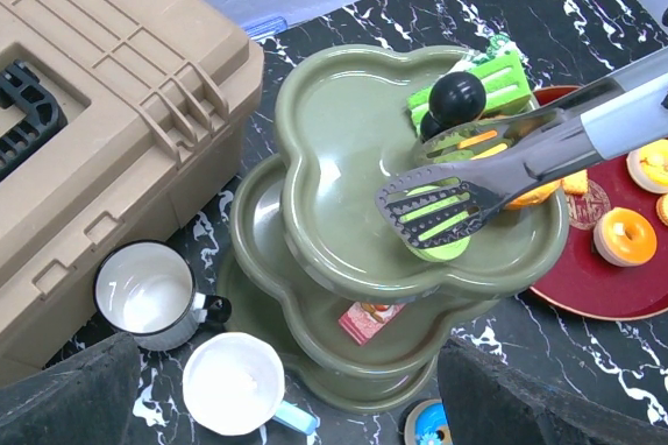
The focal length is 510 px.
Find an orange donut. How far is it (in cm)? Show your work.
Position in the image: (624, 230)
Endpoints: (603, 216), (647, 260)
Apparent size = sqrt((647 - 603)^2 + (260 - 216)^2) = 62 px
Actual size ≈ 6.9 cm
Distance = focal length * actual size / apparent size = 510 * 6.9 / 62 = 56.8 cm
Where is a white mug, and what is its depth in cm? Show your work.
Position in the image: (233, 369)
Endpoints: (248, 334), (250, 431)
Apparent size = sqrt((250 - 248)^2 + (431 - 334)^2) = 97 px
Actual size ≈ 7.7 cm
Distance = focal length * actual size / apparent size = 510 * 7.7 / 97 = 40.5 cm
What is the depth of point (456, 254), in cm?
29.6
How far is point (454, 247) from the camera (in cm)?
29.3
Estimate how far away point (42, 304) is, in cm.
35.8
